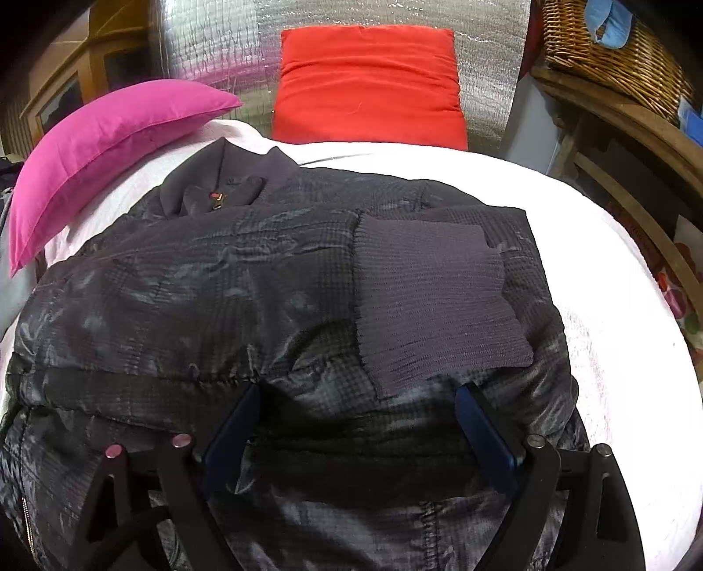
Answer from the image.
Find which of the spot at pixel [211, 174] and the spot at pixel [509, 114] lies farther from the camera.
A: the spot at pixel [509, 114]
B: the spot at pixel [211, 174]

A

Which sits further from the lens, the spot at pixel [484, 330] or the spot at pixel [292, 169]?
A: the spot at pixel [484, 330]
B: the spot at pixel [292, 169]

B

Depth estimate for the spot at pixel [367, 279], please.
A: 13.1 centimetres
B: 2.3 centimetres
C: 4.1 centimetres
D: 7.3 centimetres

A

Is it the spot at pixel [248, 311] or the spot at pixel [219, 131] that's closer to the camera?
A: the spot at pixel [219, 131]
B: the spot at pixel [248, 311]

B

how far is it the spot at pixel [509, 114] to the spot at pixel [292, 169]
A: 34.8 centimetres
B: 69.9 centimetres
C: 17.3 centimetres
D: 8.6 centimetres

B

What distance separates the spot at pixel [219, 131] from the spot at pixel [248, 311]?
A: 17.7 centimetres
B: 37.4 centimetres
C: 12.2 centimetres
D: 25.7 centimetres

B

